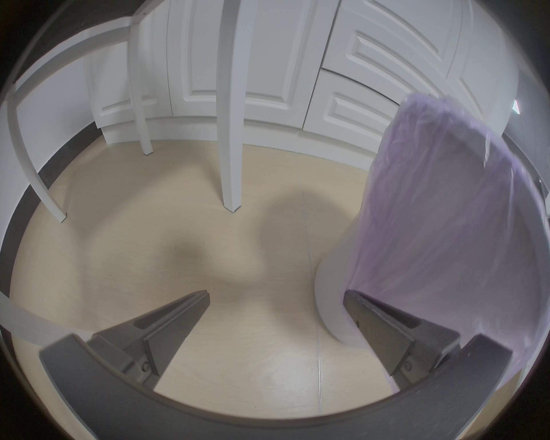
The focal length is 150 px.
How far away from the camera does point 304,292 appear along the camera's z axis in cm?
21.2

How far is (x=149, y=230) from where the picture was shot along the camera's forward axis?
0.718 feet

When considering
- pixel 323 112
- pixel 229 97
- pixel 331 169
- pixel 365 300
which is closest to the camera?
pixel 365 300

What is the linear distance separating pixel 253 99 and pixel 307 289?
463 millimetres

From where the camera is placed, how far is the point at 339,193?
1.256 feet

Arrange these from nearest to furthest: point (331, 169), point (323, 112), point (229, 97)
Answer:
point (229, 97) < point (323, 112) < point (331, 169)

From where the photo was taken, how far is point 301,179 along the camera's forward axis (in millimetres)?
382

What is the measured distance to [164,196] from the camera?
268 millimetres

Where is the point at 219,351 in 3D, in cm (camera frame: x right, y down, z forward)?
(-7.0, 16.6, 14.4)

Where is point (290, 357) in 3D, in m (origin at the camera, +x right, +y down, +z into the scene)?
(0.021, 0.181, 0.153)

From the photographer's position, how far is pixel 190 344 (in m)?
0.140

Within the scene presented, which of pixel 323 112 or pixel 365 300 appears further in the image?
pixel 323 112

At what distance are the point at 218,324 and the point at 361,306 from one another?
0.179m

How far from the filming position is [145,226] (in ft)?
0.726

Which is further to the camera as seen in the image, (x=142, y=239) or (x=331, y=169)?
(x=331, y=169)

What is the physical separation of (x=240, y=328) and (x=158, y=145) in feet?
1.858

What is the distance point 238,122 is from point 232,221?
0.539ft

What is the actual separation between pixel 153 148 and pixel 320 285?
1.954 ft

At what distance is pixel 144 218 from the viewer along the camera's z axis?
0.229 metres

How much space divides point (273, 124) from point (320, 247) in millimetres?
369

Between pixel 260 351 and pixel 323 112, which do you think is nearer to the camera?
pixel 260 351

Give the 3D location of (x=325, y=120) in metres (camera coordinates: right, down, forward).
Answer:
(0.148, -0.293, 0.369)

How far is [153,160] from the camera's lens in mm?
336
